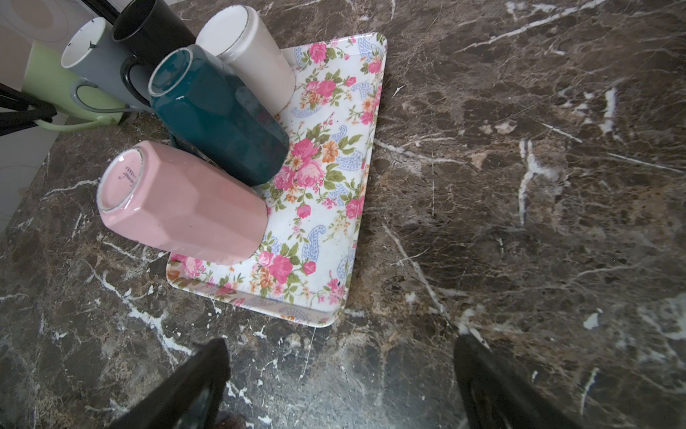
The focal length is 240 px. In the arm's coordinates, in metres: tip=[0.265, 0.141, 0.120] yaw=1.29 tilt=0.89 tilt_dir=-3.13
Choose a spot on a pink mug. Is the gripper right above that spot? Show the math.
Pink mug: at (172, 203)
Spot straight below the gripper: (386, 331)
Offset right in the image ≈ -0.128 m
Offset up in the image ≈ 0.081 m
Image right, in the arm's axes = (cos(yaw), sin(yaw)) = (cos(1.29), sin(1.29)) = (0.277, 0.961)
Image up, in the arm's axes = (-sin(yaw), cos(yaw)) = (-0.961, 0.277)
Move = offset right × image right + offset up × image up = -0.128 × (0.277, 0.961) + 0.081 × (-0.961, 0.277) = (-0.113, -0.101) m
New position = tip + move = (0.265, 0.141) + (-0.113, -0.101) = (0.152, 0.040) m
Distance to move = √((-0.113)² + (-0.101)²) = 0.152 m
Lined up (within 0.02 m)? 0.152 ≥ 0.02, so no
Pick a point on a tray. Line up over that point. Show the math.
Tray: at (291, 283)
Spot straight below the gripper: (386, 331)
Offset right in the image ≈ -0.086 m
Offset up in the image ≈ 0.037 m
Image right, in the arm's axes = (cos(yaw), sin(yaw)) = (cos(1.29), sin(1.29)) = (0.277, 0.961)
Image up, in the arm's axes = (-sin(yaw), cos(yaw)) = (-0.961, 0.277)
Move = offset right × image right + offset up × image up = -0.086 × (0.277, 0.961) + 0.037 × (-0.961, 0.277) = (-0.059, -0.072) m
New position = tip + move = (0.265, 0.141) + (-0.059, -0.072) = (0.206, 0.069) m
Distance to move = √((-0.059)² + (-0.072)²) = 0.093 m
Lined up already (within 0.02 m)? 0.093 ≥ 0.02, so no
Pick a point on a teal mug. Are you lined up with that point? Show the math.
Teal mug: at (210, 111)
Spot straight below the gripper: (386, 331)
Offset right in the image ≈ -0.115 m
Offset up in the image ≈ 0.155 m
Image right, in the arm's axes = (cos(yaw), sin(yaw)) = (cos(1.29), sin(1.29)) = (0.277, 0.961)
Image up, in the arm's axes = (-sin(yaw), cos(yaw)) = (-0.961, 0.277)
Move = offset right × image right + offset up × image up = -0.115 × (0.277, 0.961) + 0.155 × (-0.961, 0.277) = (-0.181, -0.068) m
New position = tip + move = (0.265, 0.141) + (-0.181, -0.068) = (0.084, 0.073) m
Distance to move = √((-0.181)² + (-0.068)²) = 0.193 m
Lined up (within 0.02 m)? 0.193 ≥ 0.02, so no
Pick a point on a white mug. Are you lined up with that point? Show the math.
White mug: at (234, 36)
Spot straight below the gripper: (386, 331)
Offset right in the image ≈ -0.117 m
Offset up in the image ≈ 0.250 m
Image right, in the arm's axes = (cos(yaw), sin(yaw)) = (cos(1.29), sin(1.29)) = (0.277, 0.961)
Image up, in the arm's axes = (-sin(yaw), cos(yaw)) = (-0.961, 0.277)
Move = offset right × image right + offset up × image up = -0.117 × (0.277, 0.961) + 0.250 × (-0.961, 0.277) = (-0.273, -0.043) m
New position = tip + move = (0.265, 0.141) + (-0.273, -0.043) = (-0.008, 0.098) m
Distance to move = √((-0.273)² + (-0.043)²) = 0.276 m
Lined up (within 0.02 m)? 0.276 ≥ 0.02, so no
